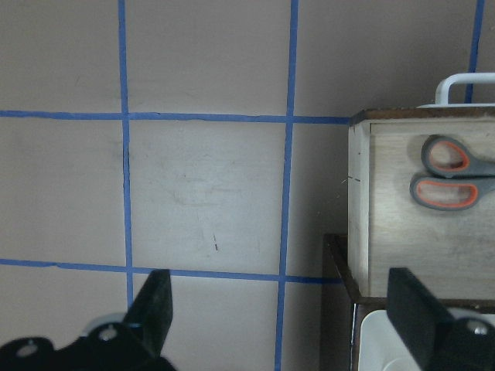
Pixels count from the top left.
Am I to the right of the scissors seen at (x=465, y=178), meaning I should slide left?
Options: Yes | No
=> No
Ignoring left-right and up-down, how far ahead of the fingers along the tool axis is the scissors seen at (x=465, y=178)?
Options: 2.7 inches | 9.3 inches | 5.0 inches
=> 9.3 inches
